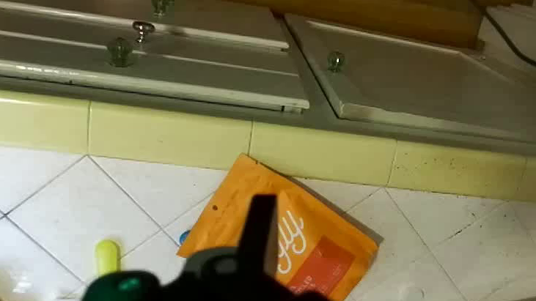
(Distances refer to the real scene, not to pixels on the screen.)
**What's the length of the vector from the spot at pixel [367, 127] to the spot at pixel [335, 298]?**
Around 0.189 meters.

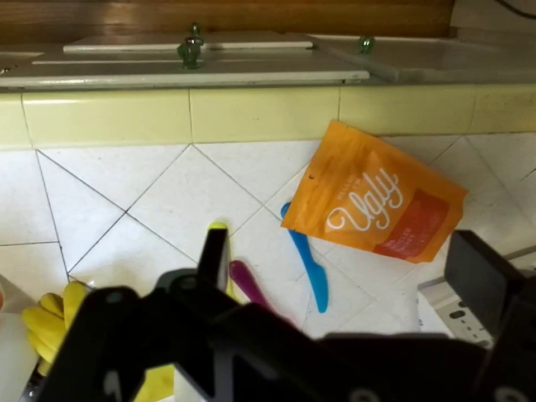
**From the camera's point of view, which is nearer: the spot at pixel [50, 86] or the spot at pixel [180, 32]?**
The spot at pixel [50, 86] is closer to the camera.

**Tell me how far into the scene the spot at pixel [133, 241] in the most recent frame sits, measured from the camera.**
Depth: 0.459 meters.

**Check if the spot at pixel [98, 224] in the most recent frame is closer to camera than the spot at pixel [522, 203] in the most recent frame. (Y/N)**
Y

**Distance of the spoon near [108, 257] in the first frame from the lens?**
Maybe 0.583 meters.

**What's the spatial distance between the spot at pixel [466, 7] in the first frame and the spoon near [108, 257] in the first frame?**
Just about 1.102 meters.

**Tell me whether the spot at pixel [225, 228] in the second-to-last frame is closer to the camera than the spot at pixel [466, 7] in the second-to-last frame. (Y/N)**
Y

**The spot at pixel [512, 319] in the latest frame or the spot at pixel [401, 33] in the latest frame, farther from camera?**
The spot at pixel [401, 33] in the latest frame, it's more distant.

